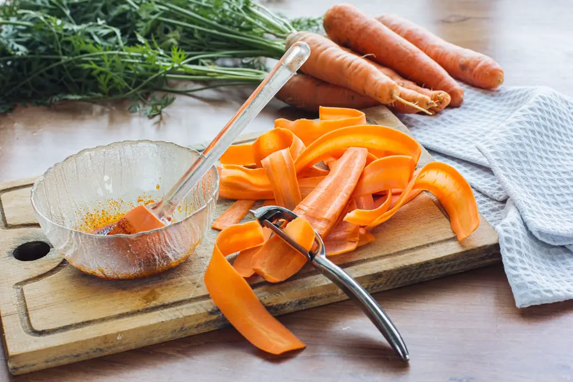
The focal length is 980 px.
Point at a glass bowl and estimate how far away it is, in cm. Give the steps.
Position in the image: (113, 197)
Edges: (34, 211), (215, 202)
Apparent span = √((215 - 34)² + (211 - 202)²) = 181 px
Real span ≈ 13.3 cm
Depth = focal length · real span / apparent span = 980 · 13.3 / 181 = 72.0 cm
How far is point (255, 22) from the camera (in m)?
1.03
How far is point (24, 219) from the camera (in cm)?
74.4
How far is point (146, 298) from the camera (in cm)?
65.8
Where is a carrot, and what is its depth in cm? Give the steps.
Position in the image: (346, 70)
Edges: (288, 36), (430, 113)
Apparent span = √((430 - 288)² + (113 - 36)²) = 162 px
Real span ≈ 15.3 cm
Depth = focal length · real span / apparent span = 980 · 15.3 / 162 = 92.6 cm
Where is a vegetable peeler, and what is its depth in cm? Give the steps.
Position in the image: (334, 274)
Edges: (262, 207), (408, 354)
Apparent span = √((408 - 262)² + (354 - 207)²) = 207 px
Real span ≈ 13.6 cm
Depth = focal length · real span / apparent span = 980 · 13.6 / 207 = 64.4 cm
